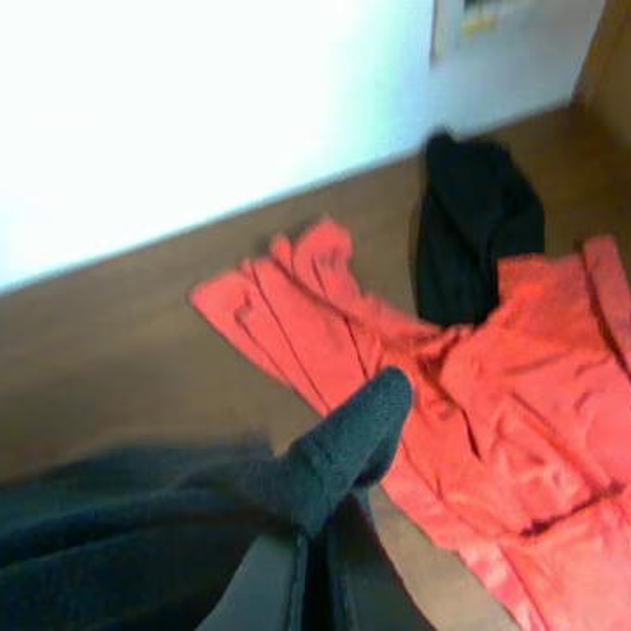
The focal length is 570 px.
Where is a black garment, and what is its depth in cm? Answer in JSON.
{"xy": [481, 209], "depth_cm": 66.3}
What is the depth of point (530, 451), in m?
0.528
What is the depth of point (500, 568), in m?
0.494
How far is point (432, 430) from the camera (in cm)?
55.1
